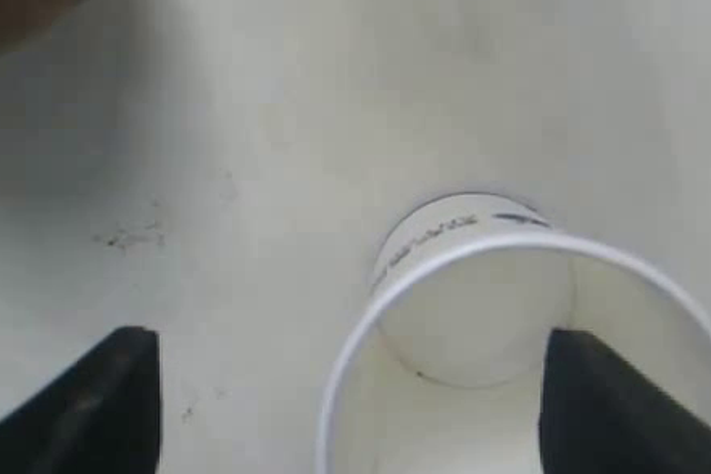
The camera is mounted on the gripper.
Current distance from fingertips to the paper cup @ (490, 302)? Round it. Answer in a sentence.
Measured at the fingertips, my distance to the paper cup @ (490, 302) is 4 inches.
